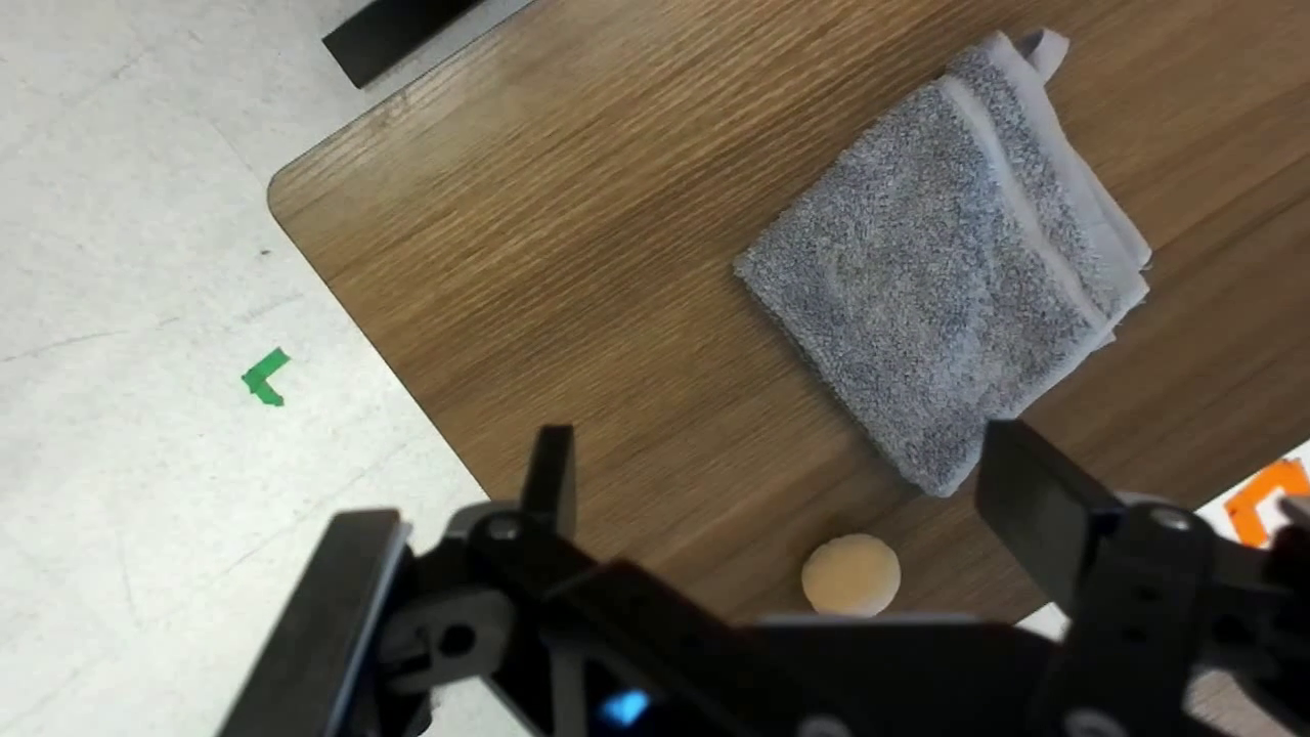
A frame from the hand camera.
Seen from the camera, the towel at (931, 276) lies at a depth of 0.394 m.
To fit around the towel at (931, 276), the fingers should spread 0.171 m.
The towel at (931, 276) lies at a distance from the table at (533, 265) of about 0.207 m.
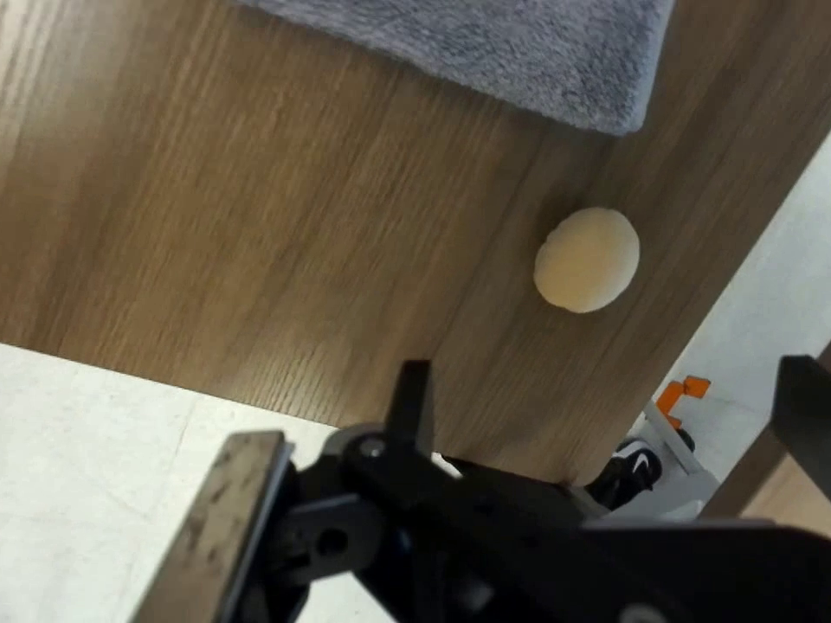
Seen from the camera, the potato at (587, 260) lies at a depth of 0.303 m.
To fit around the potato at (587, 260), the fingers should spread 0.057 m.
The potato at (587, 260) lies at a distance from the towel at (535, 52) of about 0.096 m.
